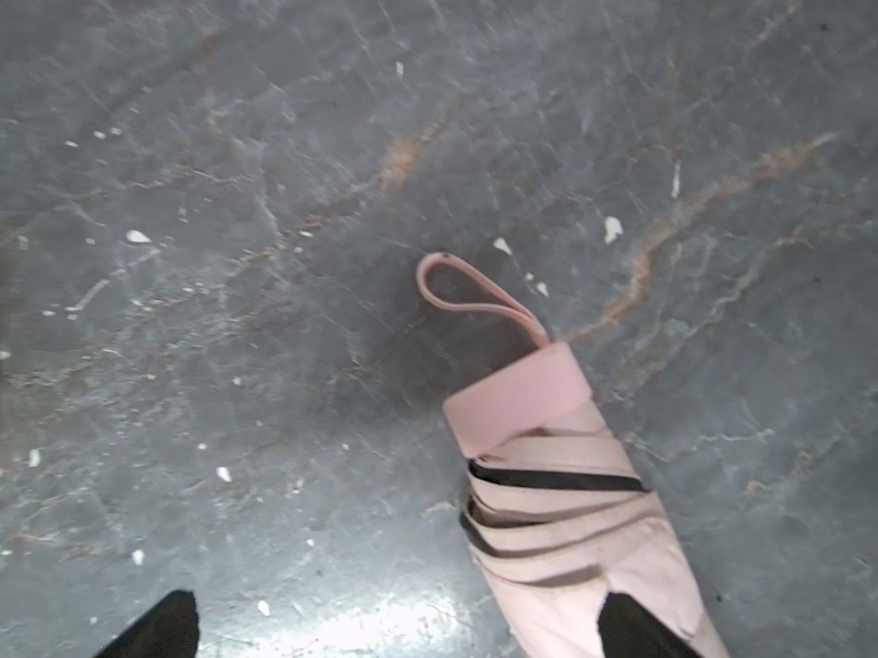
the pink umbrella at (569, 530) left/right from fingers = Right by 5.5 cm
the pink umbrella at (569, 530) ahead of fingertips along the gripper's axis = 4.2 cm
